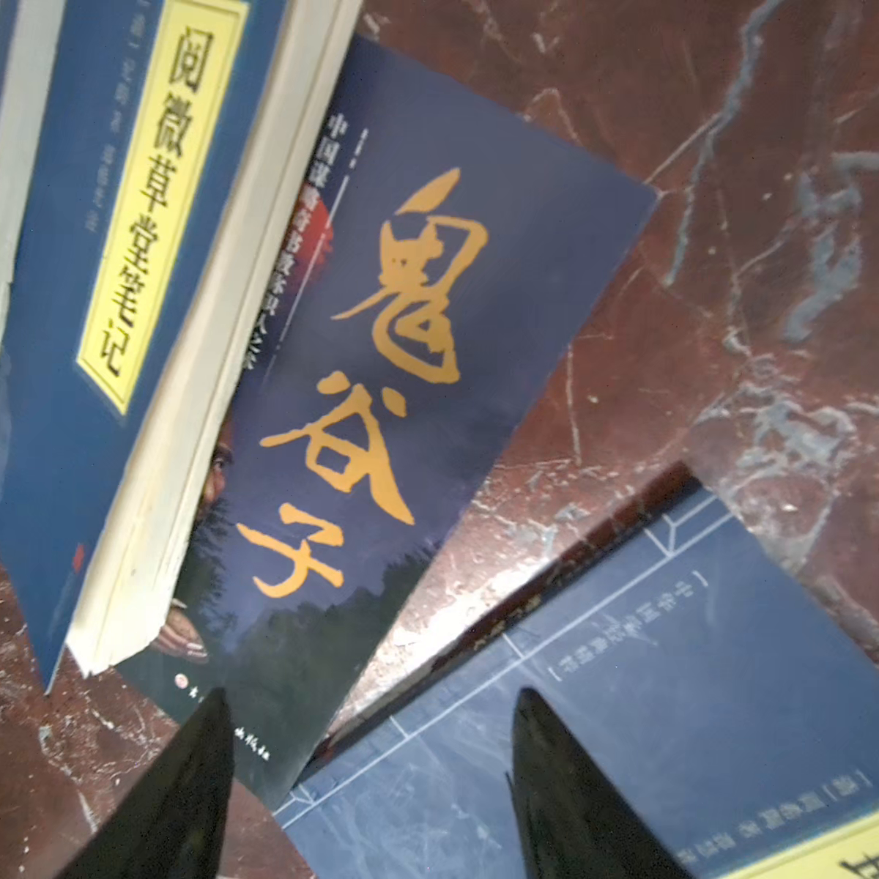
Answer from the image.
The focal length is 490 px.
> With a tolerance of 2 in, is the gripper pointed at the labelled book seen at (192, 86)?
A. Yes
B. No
B.
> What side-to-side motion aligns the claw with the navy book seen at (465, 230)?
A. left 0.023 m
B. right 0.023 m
B.
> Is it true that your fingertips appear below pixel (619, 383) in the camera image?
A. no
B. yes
B.
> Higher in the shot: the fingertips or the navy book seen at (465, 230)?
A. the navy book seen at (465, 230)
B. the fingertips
A.
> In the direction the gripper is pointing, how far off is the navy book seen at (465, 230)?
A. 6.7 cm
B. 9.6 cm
A.
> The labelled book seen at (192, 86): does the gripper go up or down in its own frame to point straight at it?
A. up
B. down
A.
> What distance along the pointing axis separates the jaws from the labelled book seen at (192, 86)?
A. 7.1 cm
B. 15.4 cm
A.
